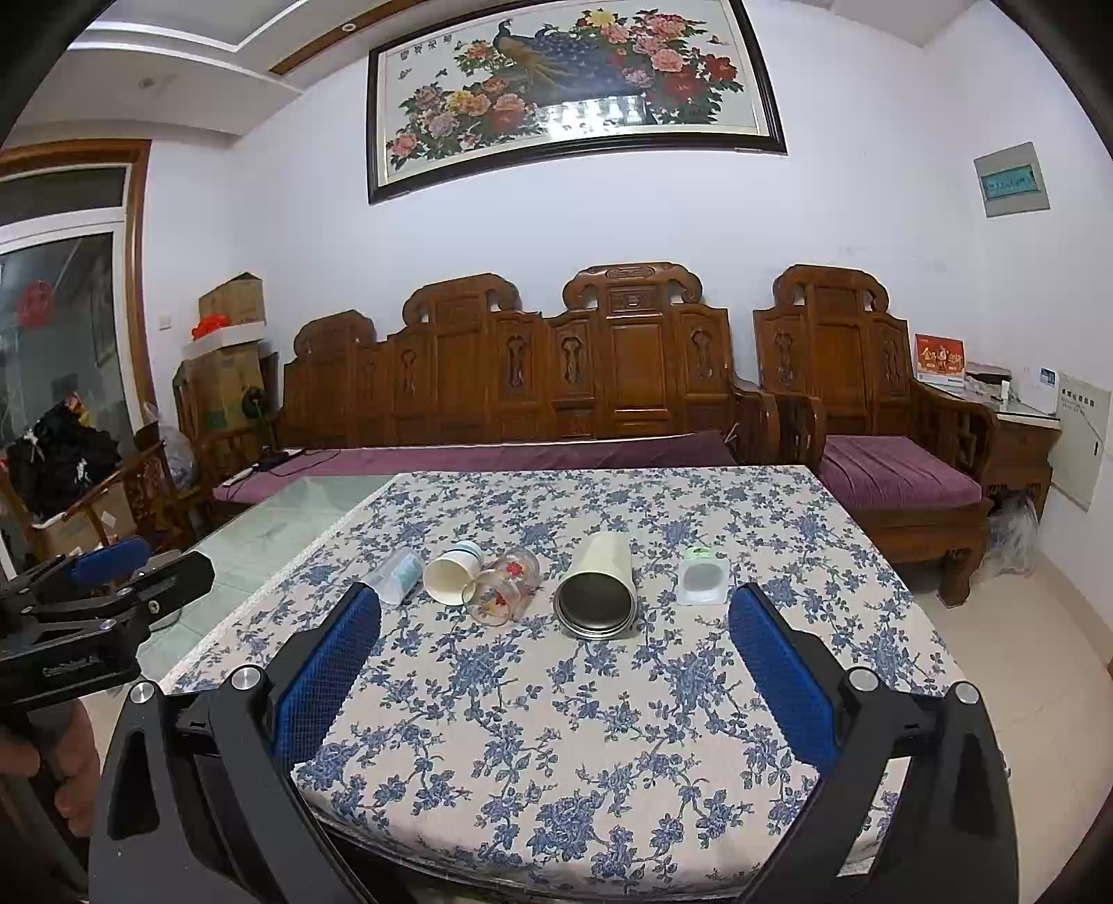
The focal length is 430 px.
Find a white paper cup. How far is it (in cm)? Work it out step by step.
Location: (453, 569)
Edges: (432, 561), (473, 580)
Span in the image = √((473 - 432)² + (580 - 561)²) = 45 px
Physical span ≈ 5.9 cm
Distance from the camera = focal length × physical span / span in the image = 430 × 5.9 / 45 = 56.4 cm
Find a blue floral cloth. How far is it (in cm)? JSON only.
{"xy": [519, 754], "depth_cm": 32.0}
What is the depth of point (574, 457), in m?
1.395
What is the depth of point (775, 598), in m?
0.477
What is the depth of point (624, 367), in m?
1.543
